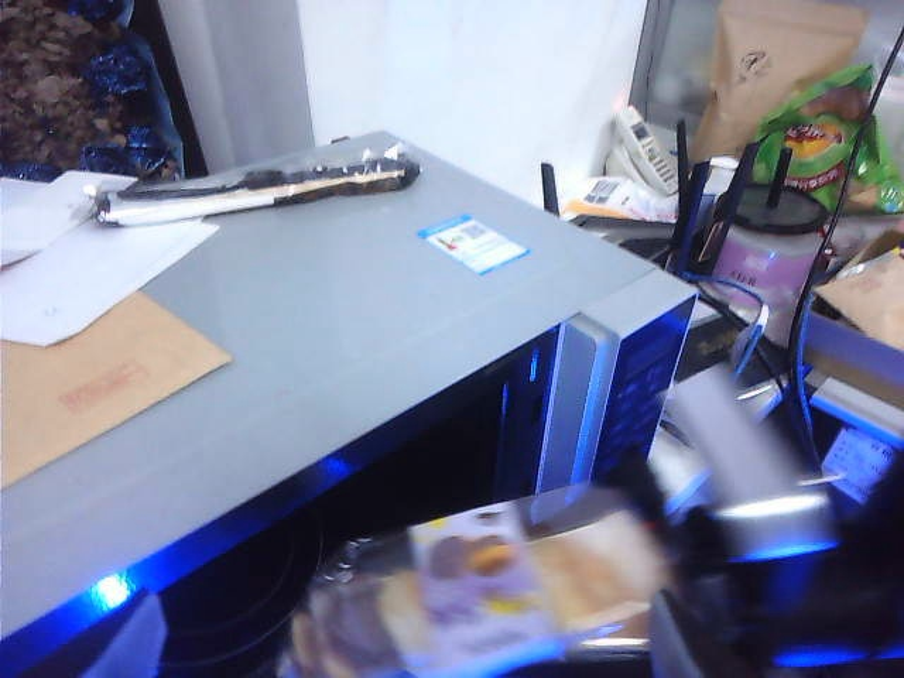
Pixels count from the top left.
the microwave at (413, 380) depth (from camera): 30.8 cm.
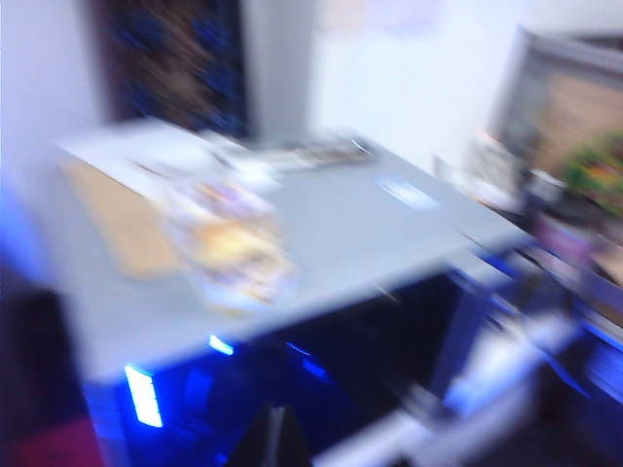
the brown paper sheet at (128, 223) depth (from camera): 41.0 cm.
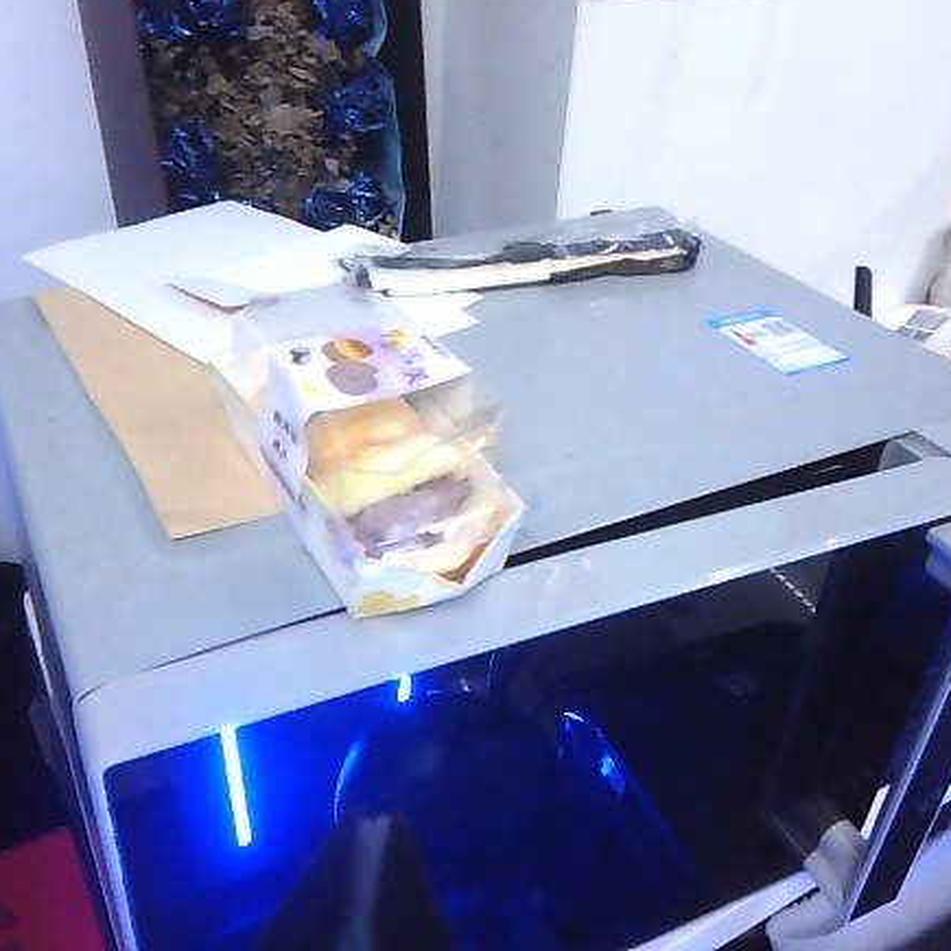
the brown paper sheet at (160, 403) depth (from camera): 43.4 cm.
